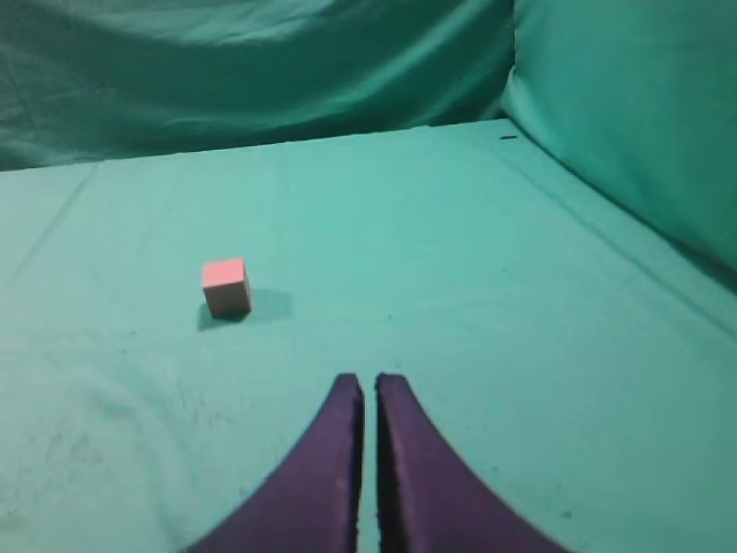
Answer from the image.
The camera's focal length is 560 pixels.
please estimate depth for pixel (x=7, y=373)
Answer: 371 mm.
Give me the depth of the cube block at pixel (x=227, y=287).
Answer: 387 mm.
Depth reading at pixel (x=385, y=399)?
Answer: 101 mm.
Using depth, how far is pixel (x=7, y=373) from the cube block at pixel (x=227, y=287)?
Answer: 150 mm.
